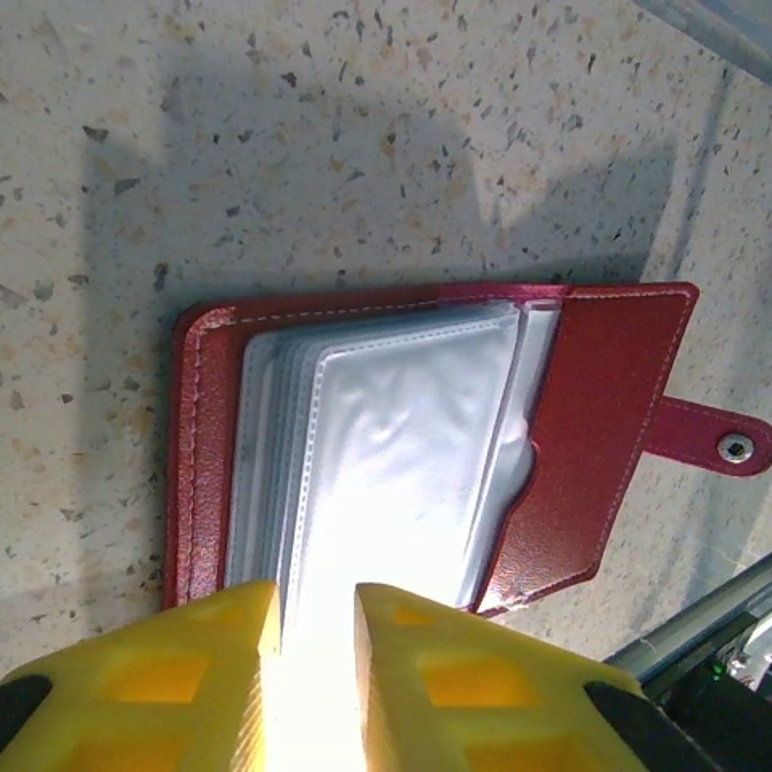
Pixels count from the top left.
Right or left: which way to slide the gripper toward the red wallet at pixel (605, 410)?
Answer:
From what I can see, right.
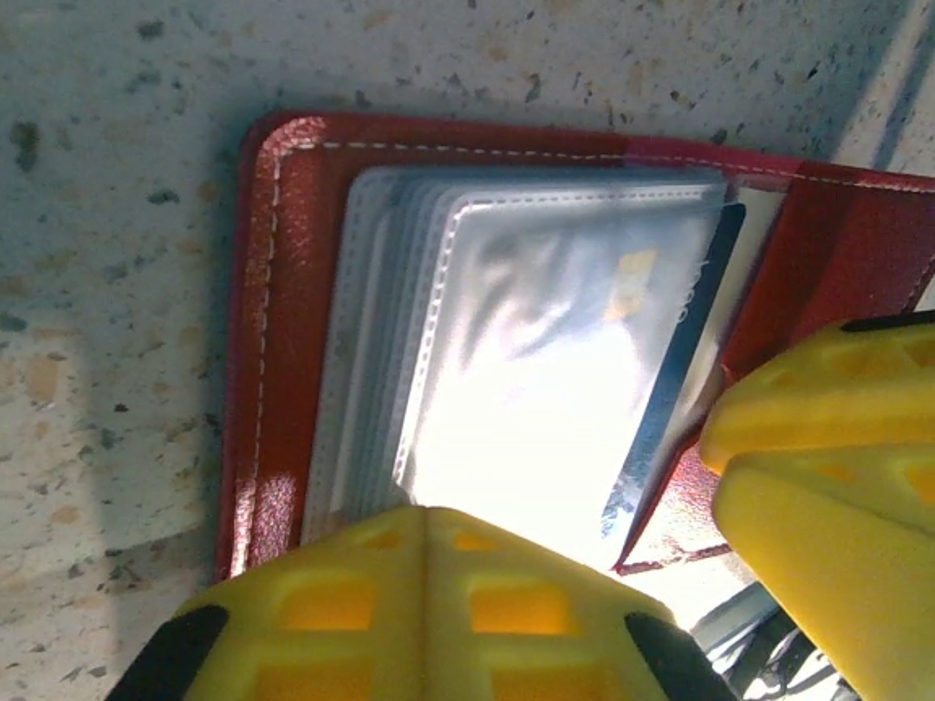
Right or left: which way to slide the gripper toward the red wallet at pixel (849, 252)?
Answer:
From what I can see, right.
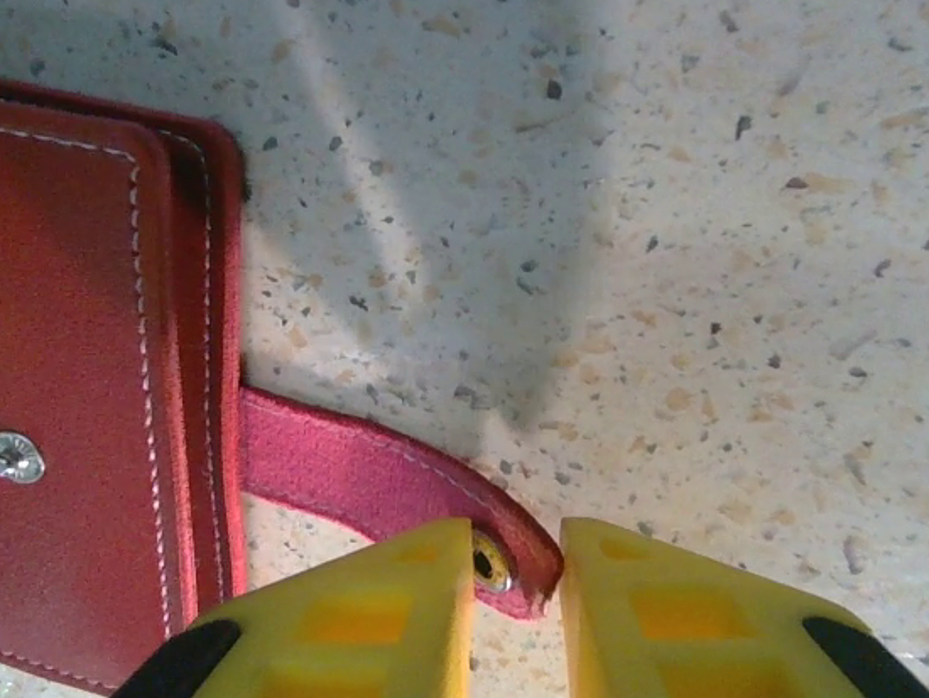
Right or left: which way to slide the gripper toward the red cover at pixel (103, 205)?
Answer:
From what I can see, left.
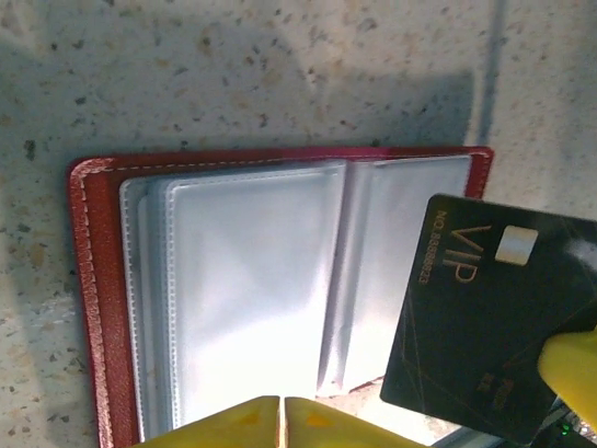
Right or left: which way to slide the gripper toward the red cover at pixel (94, 180)?
Answer:
From what I can see, left.
